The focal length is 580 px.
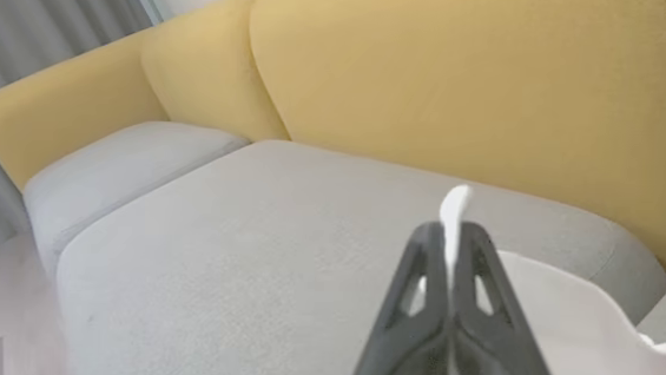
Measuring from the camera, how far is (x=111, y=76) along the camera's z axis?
2.42 m

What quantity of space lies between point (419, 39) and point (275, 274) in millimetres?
378

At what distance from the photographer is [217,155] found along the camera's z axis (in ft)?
4.91

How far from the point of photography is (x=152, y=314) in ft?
2.53

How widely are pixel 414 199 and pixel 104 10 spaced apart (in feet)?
9.59

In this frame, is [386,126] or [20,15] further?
[20,15]

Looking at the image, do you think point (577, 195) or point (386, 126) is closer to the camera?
point (577, 195)

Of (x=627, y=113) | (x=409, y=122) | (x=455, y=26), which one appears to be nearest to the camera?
(x=627, y=113)

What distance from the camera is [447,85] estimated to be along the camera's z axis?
0.80 metres

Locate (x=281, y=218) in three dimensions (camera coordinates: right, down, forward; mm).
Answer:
(-72, 46, 874)

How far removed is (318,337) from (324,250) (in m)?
0.17

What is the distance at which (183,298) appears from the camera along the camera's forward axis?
0.76m

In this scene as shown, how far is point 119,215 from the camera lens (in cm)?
126.3

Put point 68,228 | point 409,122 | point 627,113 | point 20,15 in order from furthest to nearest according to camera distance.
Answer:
1. point 20,15
2. point 68,228
3. point 409,122
4. point 627,113

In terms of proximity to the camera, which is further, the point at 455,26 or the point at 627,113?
the point at 455,26

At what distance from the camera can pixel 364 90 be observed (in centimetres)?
101.9

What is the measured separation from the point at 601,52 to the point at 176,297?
0.59 meters

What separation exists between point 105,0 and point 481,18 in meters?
2.98

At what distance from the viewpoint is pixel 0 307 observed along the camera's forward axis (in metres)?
2.23

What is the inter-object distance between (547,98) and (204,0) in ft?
6.72

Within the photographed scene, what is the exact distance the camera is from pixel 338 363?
20.53 inches

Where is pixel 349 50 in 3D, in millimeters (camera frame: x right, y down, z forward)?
(31, -235, 998)

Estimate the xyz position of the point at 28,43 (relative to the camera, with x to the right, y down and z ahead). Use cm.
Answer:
(-145.9, -70.6, 311.1)
